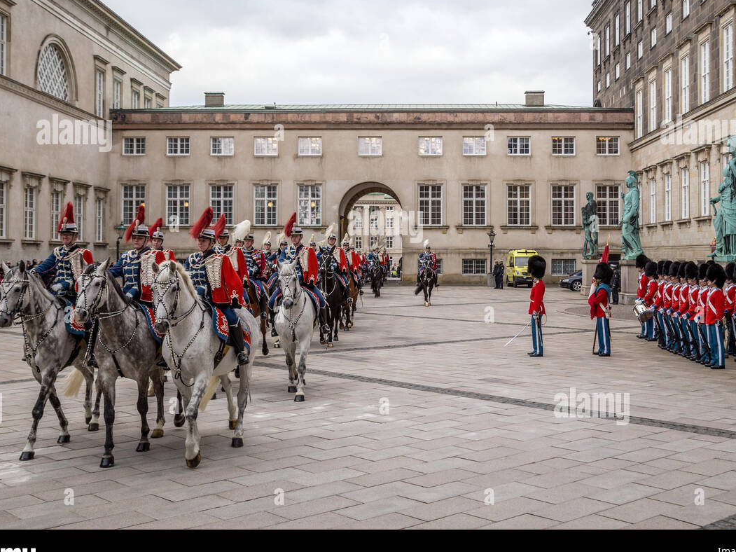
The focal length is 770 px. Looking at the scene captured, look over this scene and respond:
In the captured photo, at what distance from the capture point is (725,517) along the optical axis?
5.54 m

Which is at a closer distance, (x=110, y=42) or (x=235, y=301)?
(x=235, y=301)

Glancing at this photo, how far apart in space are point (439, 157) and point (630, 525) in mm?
49434

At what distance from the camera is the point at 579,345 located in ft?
57.6

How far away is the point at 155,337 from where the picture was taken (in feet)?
26.5

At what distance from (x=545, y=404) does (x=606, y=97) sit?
55.4 meters

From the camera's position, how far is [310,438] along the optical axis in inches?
328

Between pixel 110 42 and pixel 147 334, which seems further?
pixel 110 42

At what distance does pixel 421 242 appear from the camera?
54.5 m

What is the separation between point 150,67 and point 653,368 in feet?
191

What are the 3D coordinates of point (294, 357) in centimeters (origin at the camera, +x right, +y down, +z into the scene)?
(-110, 122, 1164)

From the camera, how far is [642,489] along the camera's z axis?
20.4ft

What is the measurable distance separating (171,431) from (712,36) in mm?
37068

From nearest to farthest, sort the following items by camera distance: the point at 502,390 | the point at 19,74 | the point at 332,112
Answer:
the point at 502,390 → the point at 19,74 → the point at 332,112

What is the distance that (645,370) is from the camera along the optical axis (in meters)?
13.6

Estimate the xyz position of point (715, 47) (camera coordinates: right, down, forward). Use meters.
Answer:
(17.06, -11.19, 37.24)

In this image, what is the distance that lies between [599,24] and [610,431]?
6035 cm

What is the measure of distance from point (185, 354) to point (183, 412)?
183 cm

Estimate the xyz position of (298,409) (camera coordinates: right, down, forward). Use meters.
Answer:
(-0.89, 1.72, 10.04)

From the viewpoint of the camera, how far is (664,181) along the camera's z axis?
45801 millimetres

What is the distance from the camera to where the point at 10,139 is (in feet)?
134
